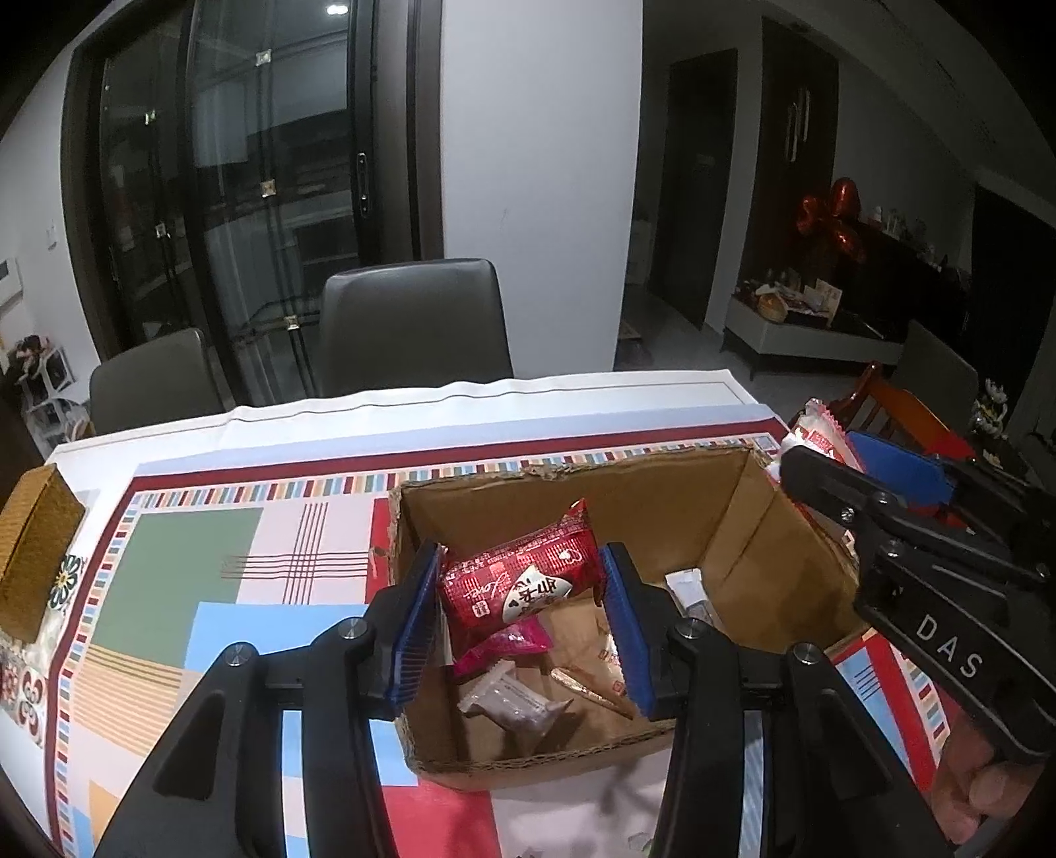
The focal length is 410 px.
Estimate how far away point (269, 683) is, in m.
0.061
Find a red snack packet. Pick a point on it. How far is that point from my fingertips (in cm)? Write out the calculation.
Where the fingertips would meet: pixel (522, 554), depth ≈ 13.1 cm
Red snack packet: pixel (503, 585), depth ≈ 10.3 cm
Ahead = object depth - fingertip depth = 10.3 - 13.1 = -2.8 cm
Right of the fingertips ≈ -0.5 cm
Down from the fingertips ≈ 0.1 cm
Total distance = √(ahead² + right² + down²) = √((-2.8)² + (-0.5)² + 0.1²) = 2.8 cm
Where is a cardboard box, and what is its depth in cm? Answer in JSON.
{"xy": [779, 582], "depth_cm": 22.1}
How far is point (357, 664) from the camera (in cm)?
6.8
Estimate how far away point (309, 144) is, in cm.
86.7
